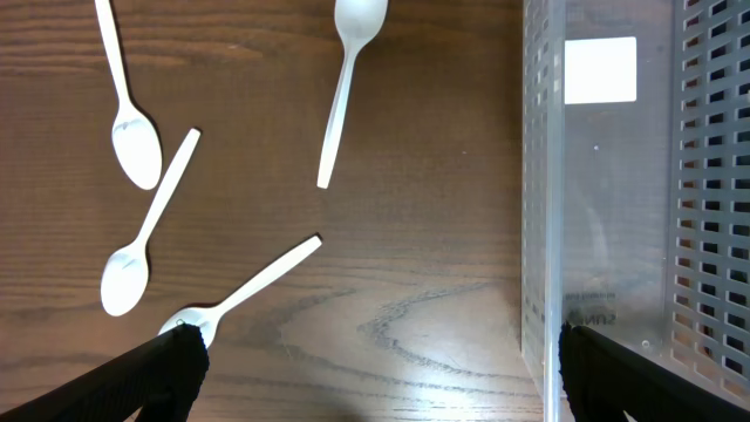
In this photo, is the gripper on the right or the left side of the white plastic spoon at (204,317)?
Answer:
right
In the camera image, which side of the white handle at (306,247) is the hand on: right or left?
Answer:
right
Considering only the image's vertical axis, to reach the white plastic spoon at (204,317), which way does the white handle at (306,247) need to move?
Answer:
down
